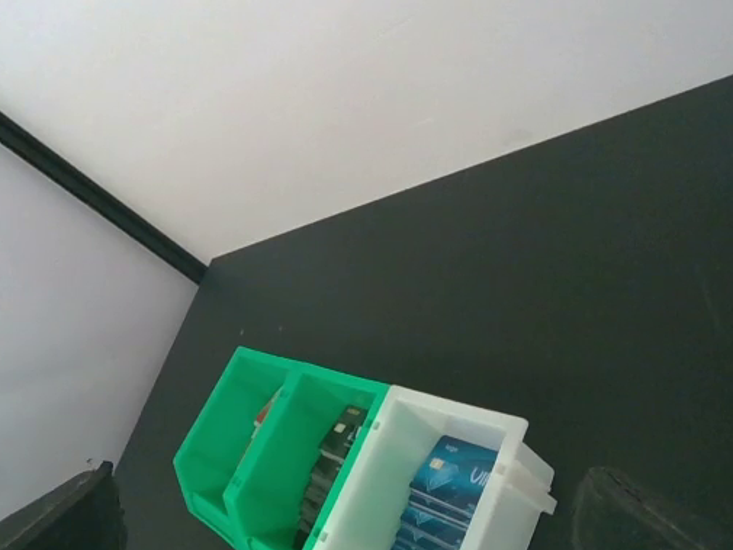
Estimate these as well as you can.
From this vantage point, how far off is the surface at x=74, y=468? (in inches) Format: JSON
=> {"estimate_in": 32.0}
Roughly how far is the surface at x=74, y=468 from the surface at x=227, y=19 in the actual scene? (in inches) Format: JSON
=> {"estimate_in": 26.2}
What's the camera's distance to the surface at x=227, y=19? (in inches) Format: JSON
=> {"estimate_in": 23.8}
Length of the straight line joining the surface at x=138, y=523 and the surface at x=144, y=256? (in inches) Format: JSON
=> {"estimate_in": 17.9}
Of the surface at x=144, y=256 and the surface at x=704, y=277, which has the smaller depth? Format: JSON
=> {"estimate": "surface at x=704, y=277"}
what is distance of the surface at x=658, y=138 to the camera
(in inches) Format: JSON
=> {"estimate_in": 21.0}
